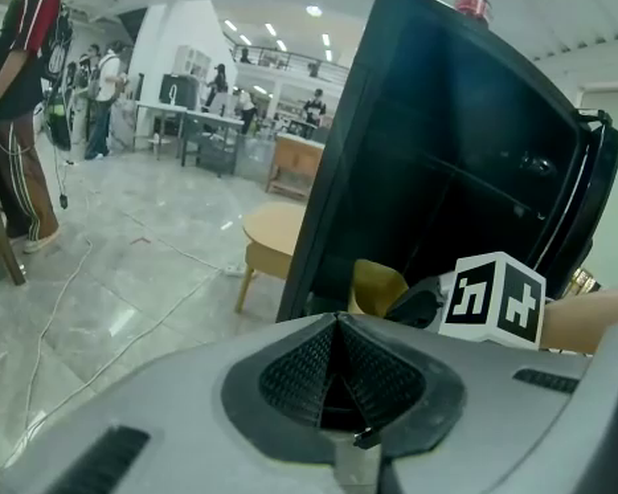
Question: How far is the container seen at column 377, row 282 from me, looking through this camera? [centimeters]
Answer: 43.9 cm.

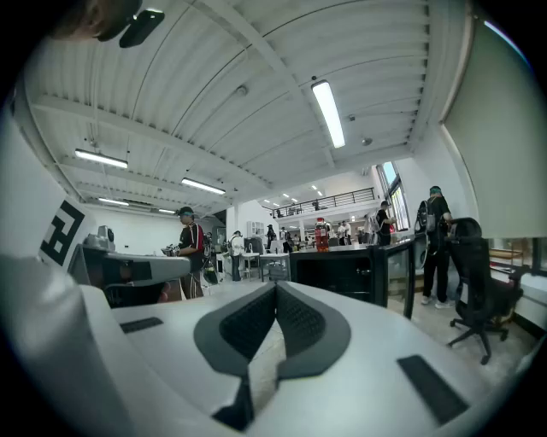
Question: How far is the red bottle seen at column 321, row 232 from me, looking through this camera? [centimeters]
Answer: 58.1 cm.

